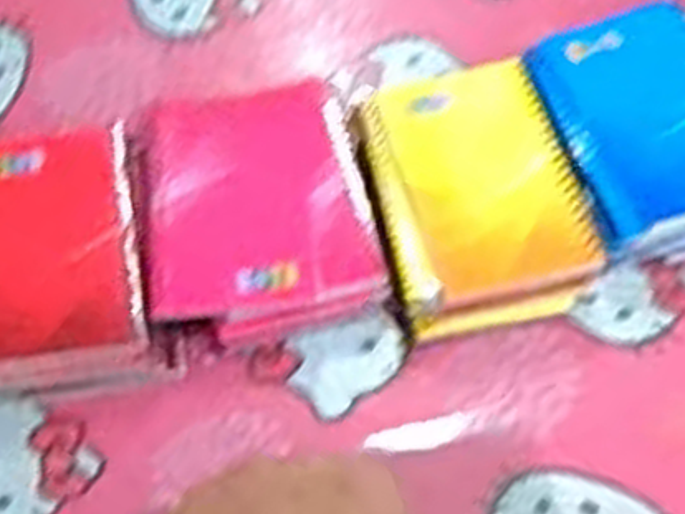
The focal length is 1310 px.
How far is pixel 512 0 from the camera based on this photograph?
0.78 m

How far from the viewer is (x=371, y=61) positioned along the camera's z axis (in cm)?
75.2

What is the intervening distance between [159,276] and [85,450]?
0.297 feet

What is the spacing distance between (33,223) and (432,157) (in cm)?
20.7

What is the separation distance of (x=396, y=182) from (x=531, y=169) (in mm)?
71

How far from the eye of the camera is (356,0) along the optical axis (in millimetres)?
779

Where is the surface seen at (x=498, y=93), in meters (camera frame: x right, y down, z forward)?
(0.083, -0.087, 0.698)

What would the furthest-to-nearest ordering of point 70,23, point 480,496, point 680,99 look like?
point 70,23 → point 680,99 → point 480,496

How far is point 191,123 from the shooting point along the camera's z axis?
0.71 meters

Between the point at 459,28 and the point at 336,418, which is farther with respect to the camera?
the point at 459,28

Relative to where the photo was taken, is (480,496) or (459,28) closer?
(480,496)

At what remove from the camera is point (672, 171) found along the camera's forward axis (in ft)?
2.21

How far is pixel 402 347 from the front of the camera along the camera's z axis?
652mm

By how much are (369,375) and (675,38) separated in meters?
0.25

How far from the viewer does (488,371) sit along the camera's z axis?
64.9 centimetres

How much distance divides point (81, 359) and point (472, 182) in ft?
0.71

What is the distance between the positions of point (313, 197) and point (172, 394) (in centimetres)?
12.1

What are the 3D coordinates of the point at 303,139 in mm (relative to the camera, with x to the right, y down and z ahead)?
(-21, -62, 694)

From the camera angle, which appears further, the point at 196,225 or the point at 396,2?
the point at 396,2

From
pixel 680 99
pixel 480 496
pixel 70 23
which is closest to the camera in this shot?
pixel 480 496

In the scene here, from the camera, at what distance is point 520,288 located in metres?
0.66

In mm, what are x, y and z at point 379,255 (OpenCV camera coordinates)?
(19, -1, 652)

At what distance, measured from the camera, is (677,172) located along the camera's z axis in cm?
67.1
